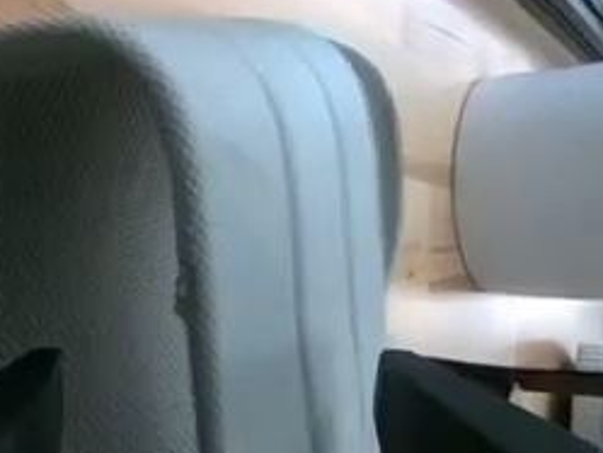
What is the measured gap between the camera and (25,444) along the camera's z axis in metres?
0.080

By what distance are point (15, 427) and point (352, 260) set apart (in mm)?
59

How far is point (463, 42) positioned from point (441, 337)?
0.119 metres

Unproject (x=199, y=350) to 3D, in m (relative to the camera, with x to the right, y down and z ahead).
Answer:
(-0.011, 0.013, 0.084)

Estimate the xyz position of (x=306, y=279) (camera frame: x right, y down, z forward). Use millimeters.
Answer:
(0, 7, 103)

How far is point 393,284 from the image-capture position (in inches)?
11.04

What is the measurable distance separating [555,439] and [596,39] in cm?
44.7

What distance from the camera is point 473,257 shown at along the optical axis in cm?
33.5

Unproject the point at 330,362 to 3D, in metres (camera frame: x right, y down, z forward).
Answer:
(0.004, 0.019, 0.110)

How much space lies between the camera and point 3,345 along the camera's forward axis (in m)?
0.118

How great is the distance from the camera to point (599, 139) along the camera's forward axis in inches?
11.92

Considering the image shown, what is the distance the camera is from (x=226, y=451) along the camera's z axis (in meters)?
0.087

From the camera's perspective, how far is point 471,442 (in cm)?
8.4

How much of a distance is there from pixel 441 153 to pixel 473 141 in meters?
0.017

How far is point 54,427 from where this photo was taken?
9.5 cm

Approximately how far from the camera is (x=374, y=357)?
0.433 ft
